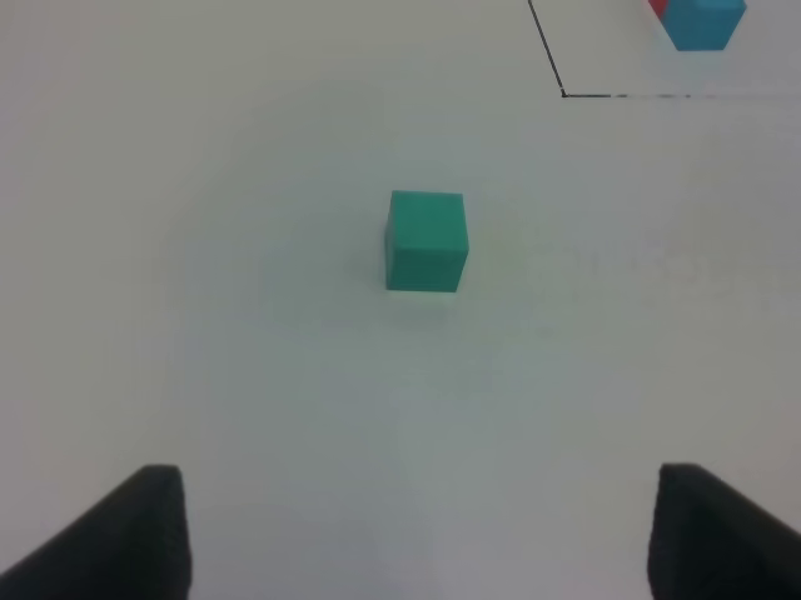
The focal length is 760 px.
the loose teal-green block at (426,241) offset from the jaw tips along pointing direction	27.5 cm.
